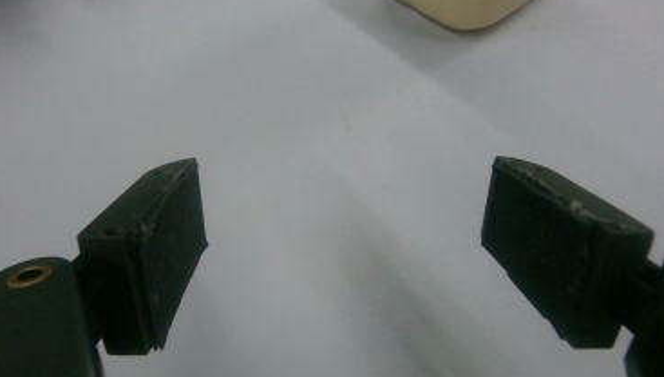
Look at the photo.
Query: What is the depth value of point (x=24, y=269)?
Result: 0.066 m
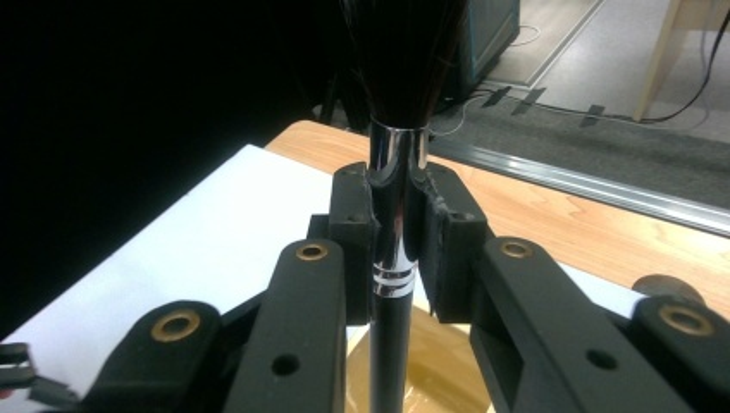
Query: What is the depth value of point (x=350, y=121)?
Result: 1.623 m
